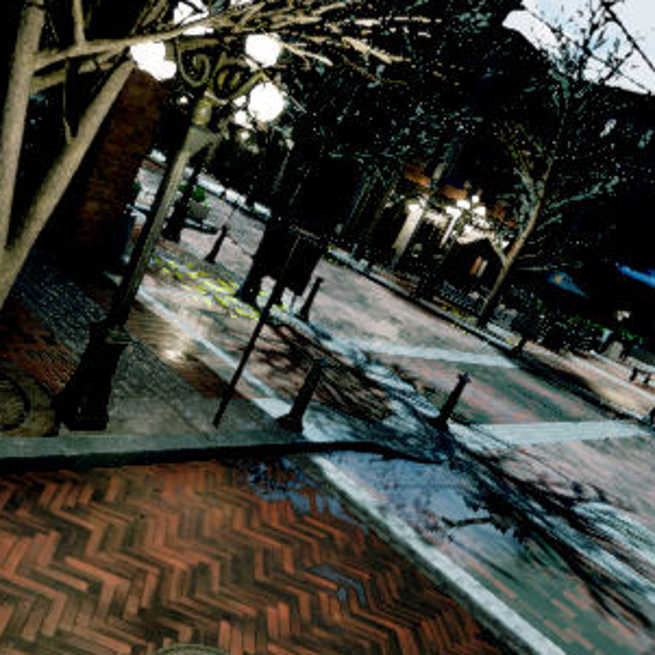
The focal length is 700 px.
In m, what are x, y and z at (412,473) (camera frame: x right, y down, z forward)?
(0.91, 1.71, 8.69)

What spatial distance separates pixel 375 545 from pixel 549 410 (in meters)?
10.6

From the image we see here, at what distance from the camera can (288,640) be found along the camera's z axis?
4678 millimetres

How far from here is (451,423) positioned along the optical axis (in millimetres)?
11627

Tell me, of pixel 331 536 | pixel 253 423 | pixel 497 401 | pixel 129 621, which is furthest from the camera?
pixel 497 401

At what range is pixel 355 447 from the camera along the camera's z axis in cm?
843

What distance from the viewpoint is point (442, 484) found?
8.83m

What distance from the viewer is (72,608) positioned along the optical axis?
3.91 m

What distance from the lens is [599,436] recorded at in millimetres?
15954

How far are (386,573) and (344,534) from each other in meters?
0.49

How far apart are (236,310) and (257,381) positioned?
121 inches

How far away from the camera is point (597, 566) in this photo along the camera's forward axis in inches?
342

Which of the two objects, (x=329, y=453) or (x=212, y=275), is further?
(x=212, y=275)

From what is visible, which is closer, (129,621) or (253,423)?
(129,621)

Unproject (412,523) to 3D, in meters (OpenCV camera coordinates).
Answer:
(0.76, 1.94, 7.35)

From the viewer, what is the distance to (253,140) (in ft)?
111

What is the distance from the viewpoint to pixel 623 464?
14435 mm

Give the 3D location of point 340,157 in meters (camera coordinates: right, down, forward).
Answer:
(0.13, -2.79, 11.63)

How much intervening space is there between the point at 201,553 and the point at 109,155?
629cm

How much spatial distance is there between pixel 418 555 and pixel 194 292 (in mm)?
6308

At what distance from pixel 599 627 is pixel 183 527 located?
13.7 feet

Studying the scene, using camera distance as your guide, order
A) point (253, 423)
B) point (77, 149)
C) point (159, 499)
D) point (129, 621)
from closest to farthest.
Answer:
point (129, 621), point (77, 149), point (159, 499), point (253, 423)

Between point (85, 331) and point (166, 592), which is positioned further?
point (85, 331)
